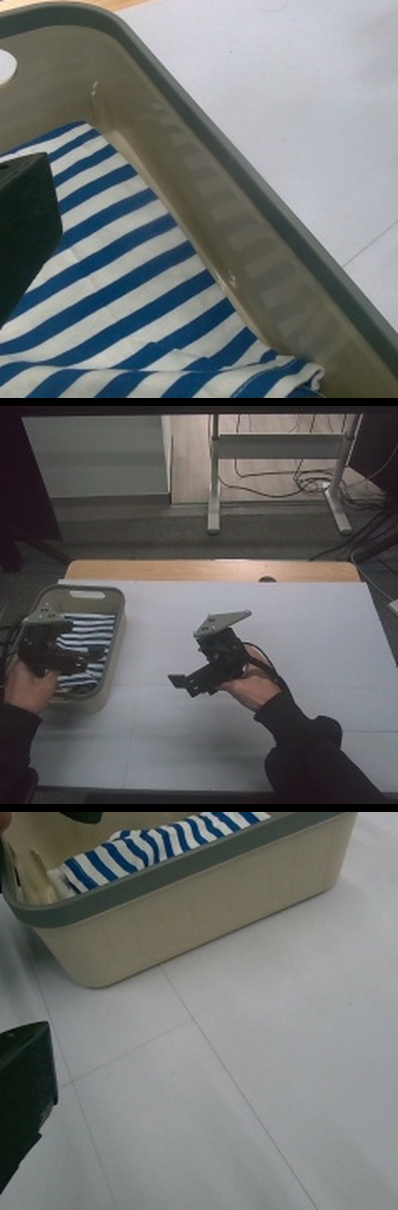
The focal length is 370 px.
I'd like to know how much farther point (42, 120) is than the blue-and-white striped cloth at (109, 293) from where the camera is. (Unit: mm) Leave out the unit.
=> 50
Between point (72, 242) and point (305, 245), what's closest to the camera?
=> point (305, 245)
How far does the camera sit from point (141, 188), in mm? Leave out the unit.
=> 206
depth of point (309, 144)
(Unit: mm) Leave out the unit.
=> 272
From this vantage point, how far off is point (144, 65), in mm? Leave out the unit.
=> 183
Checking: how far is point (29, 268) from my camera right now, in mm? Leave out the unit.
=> 79
